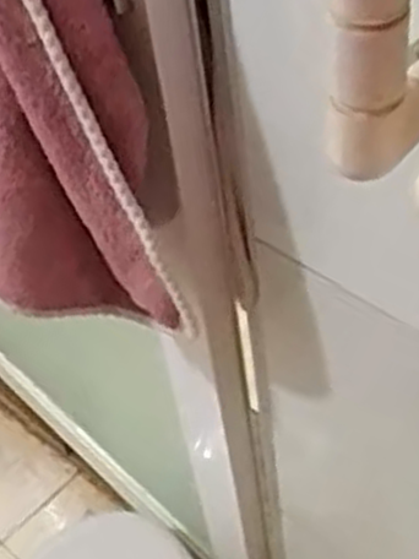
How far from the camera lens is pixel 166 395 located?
109.0cm

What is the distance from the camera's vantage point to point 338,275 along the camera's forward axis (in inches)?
24.76

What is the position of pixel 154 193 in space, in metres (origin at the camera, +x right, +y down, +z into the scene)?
(-0.039, -0.061, 0.677)

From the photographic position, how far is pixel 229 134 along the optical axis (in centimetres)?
62.7

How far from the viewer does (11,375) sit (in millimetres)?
1477

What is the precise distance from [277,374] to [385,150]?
39.8cm

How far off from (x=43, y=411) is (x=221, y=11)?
1.00 m

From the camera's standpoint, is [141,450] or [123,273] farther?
[141,450]

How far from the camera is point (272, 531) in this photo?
1.03 meters

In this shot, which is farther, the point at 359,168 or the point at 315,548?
the point at 315,548

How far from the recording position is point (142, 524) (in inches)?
47.42

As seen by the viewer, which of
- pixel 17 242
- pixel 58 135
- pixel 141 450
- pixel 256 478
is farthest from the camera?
pixel 141 450

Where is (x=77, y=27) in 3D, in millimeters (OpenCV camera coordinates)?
(-72, -137, 523)

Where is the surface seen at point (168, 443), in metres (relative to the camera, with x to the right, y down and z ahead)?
(-0.049, 0.197, 1.151)

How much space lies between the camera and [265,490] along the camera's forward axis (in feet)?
3.20

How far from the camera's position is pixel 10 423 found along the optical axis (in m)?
1.55

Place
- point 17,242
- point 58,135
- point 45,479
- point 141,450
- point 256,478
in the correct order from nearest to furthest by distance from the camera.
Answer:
point 58,135, point 17,242, point 256,478, point 141,450, point 45,479

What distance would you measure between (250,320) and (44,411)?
756mm

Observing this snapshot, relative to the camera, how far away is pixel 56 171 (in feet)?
1.96

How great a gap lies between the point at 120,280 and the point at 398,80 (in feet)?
1.04

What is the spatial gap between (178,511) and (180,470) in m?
0.10

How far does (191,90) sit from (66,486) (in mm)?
975

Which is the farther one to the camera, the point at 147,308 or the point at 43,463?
the point at 43,463
